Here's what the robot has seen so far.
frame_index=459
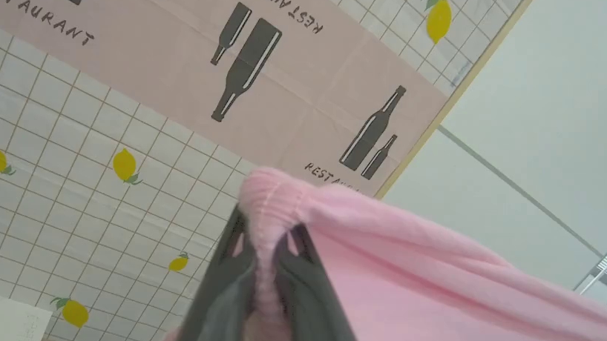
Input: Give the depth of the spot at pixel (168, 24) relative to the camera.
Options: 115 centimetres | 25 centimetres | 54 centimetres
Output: 54 centimetres
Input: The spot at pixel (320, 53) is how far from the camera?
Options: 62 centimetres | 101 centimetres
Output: 62 centimetres
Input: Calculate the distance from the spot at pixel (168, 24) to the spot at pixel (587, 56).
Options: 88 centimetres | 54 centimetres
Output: 88 centimetres
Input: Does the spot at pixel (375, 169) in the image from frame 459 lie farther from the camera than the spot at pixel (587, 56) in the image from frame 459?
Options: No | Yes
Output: No
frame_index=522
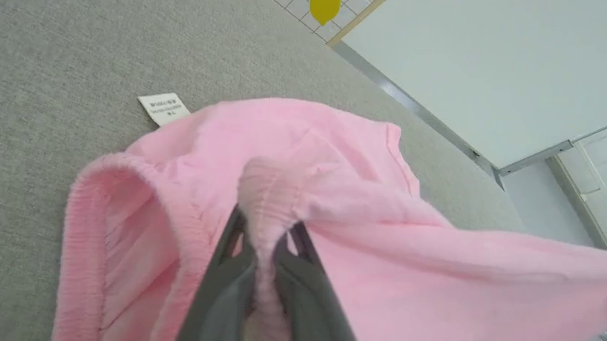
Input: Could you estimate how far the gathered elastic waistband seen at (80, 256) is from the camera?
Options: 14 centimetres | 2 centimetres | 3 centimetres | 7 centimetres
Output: 14 centimetres
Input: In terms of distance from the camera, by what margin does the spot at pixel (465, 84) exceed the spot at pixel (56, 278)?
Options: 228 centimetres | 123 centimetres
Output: 123 centimetres
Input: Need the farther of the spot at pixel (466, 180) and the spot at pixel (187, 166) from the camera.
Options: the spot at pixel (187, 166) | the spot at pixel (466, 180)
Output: the spot at pixel (466, 180)
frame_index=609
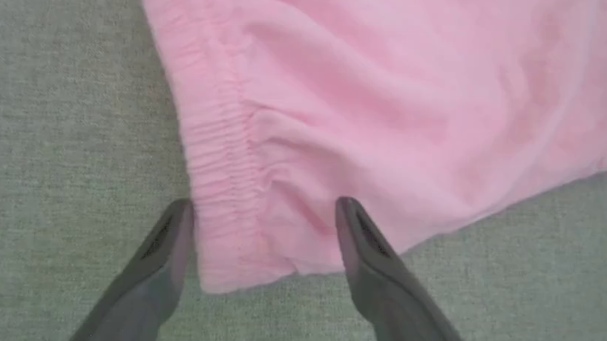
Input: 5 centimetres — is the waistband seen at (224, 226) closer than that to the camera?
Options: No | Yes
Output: No
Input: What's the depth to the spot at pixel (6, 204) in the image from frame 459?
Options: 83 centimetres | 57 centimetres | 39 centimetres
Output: 57 centimetres
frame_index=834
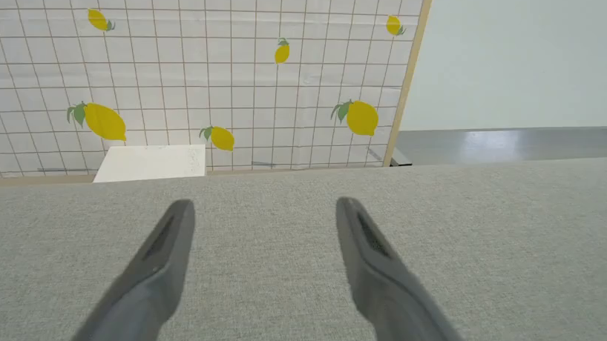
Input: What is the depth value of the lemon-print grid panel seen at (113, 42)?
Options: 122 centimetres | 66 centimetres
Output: 66 centimetres
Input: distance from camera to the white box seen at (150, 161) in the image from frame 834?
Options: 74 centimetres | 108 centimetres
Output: 74 centimetres
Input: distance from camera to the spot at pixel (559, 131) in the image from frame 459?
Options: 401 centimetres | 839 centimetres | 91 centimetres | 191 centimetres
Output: 91 centimetres
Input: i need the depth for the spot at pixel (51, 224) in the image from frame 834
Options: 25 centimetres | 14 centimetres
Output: 25 centimetres
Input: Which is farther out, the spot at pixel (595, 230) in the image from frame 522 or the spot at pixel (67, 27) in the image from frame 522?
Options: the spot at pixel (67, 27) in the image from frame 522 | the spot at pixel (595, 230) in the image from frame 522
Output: the spot at pixel (595, 230) in the image from frame 522
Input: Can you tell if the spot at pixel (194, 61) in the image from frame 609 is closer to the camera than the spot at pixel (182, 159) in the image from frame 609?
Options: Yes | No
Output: Yes
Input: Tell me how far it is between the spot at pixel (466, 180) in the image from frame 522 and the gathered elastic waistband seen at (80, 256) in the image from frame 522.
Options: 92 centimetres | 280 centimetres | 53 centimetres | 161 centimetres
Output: 53 centimetres
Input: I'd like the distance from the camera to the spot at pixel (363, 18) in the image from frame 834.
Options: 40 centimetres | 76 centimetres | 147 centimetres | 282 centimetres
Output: 76 centimetres
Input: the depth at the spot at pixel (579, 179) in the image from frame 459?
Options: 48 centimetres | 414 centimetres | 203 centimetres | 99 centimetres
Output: 99 centimetres
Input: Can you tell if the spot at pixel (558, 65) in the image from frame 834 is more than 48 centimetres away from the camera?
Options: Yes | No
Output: Yes
